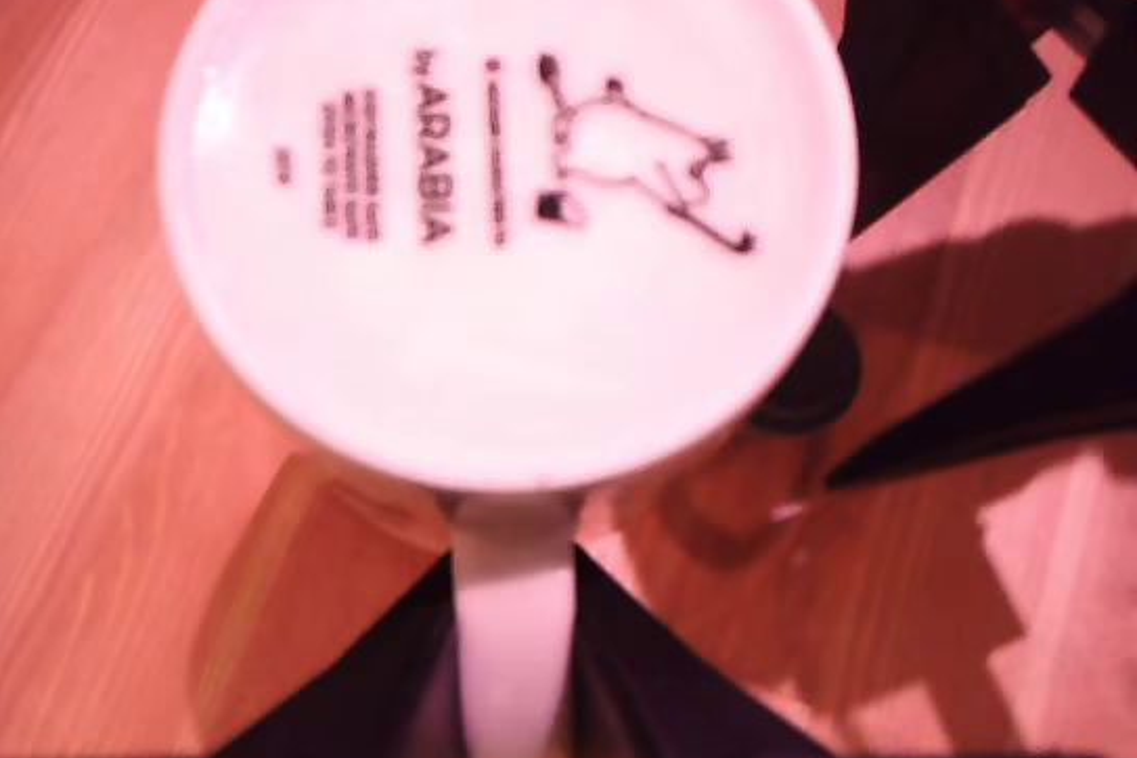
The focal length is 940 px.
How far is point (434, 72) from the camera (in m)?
0.100
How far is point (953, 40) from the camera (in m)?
0.176
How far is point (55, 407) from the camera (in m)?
0.274
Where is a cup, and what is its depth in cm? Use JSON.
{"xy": [511, 166], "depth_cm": 9.8}
